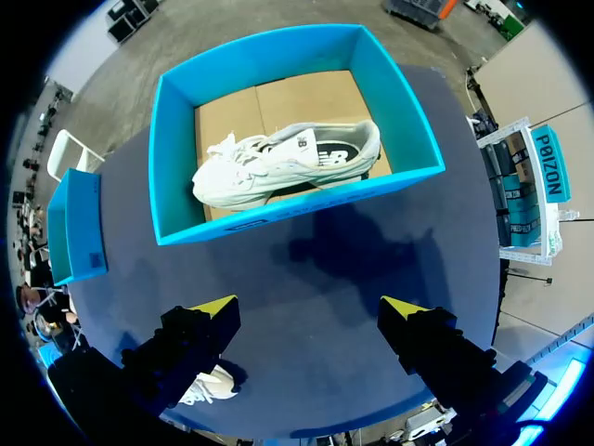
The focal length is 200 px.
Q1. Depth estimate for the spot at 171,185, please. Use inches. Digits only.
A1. 9.0

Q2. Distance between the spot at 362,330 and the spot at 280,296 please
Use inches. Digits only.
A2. 6.7

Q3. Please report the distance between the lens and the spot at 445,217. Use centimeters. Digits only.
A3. 33.6

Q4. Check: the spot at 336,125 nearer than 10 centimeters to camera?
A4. No.

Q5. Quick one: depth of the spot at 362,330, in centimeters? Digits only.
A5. 33.3

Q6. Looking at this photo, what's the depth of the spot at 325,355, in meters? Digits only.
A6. 0.332

